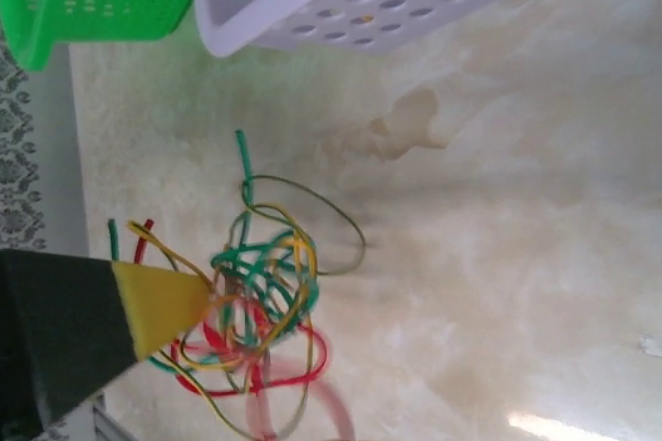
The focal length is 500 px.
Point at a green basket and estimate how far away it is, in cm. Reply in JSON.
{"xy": [45, 9], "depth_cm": 26.6}
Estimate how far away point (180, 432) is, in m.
0.449
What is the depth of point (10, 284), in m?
0.154
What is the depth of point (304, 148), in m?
0.267
